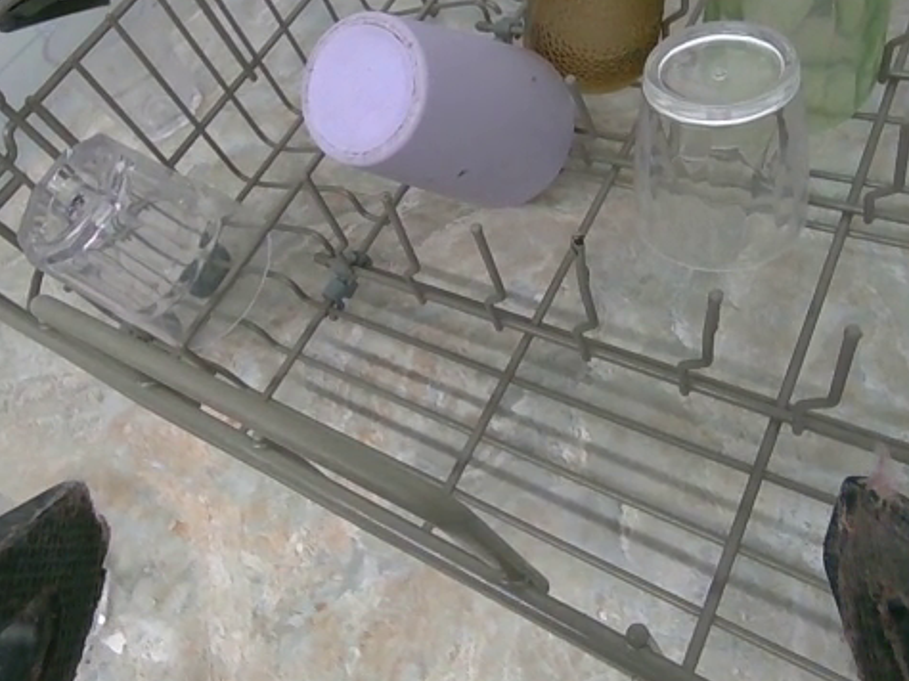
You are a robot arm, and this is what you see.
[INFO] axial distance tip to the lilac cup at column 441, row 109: 215 millimeters.
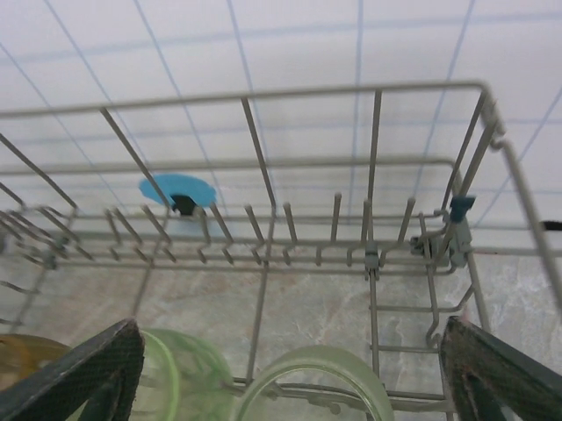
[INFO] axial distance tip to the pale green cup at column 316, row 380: 112 millimeters.
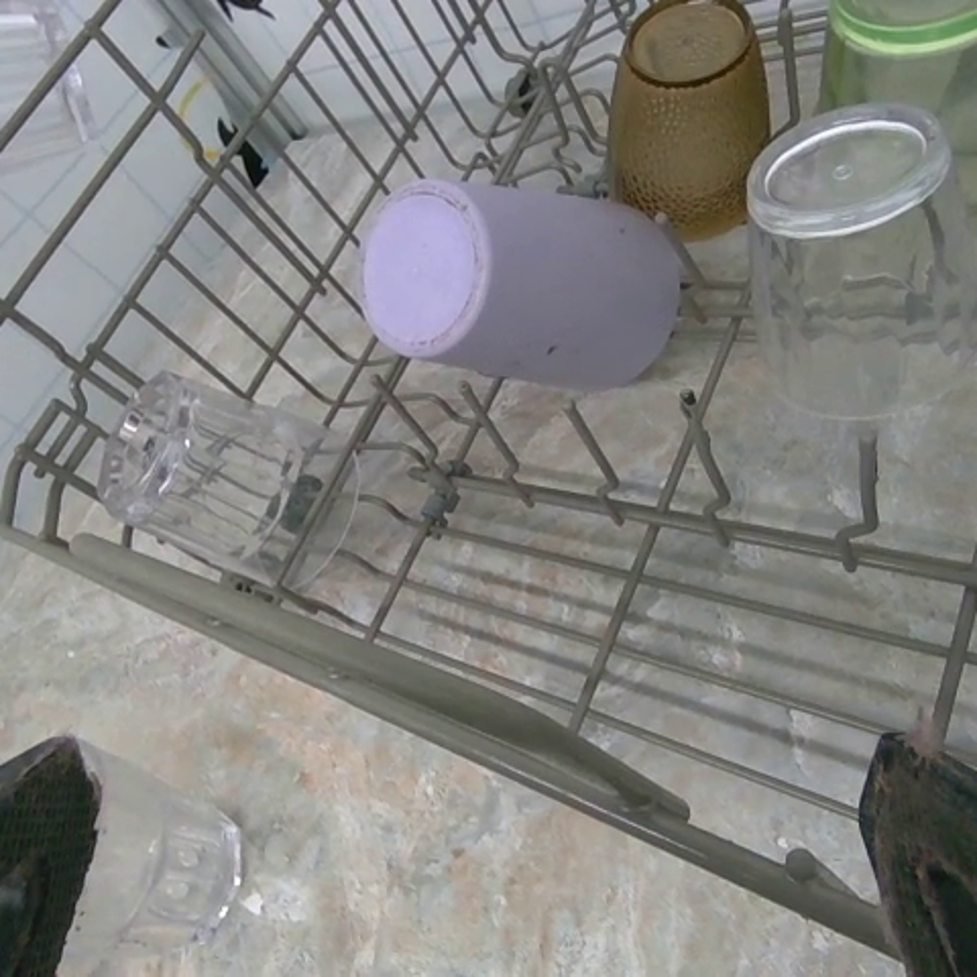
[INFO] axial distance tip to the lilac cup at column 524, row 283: 206 millimeters.
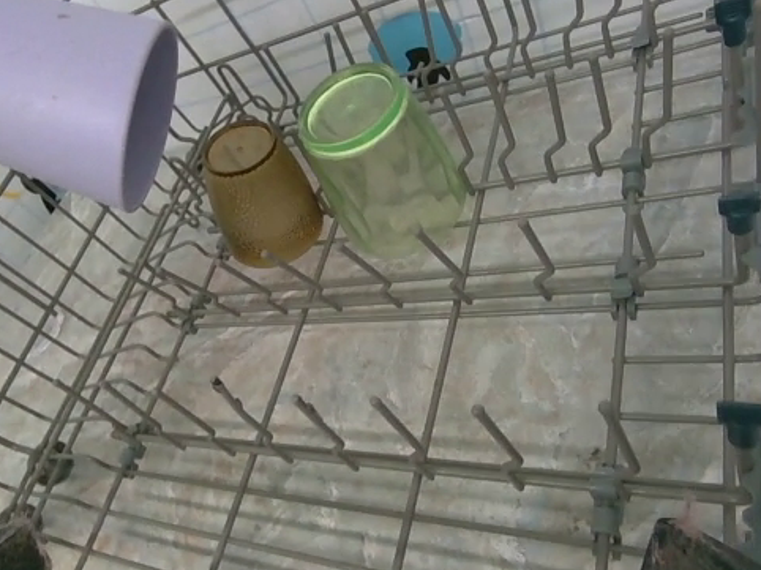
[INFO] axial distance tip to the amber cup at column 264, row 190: 315 millimeters.
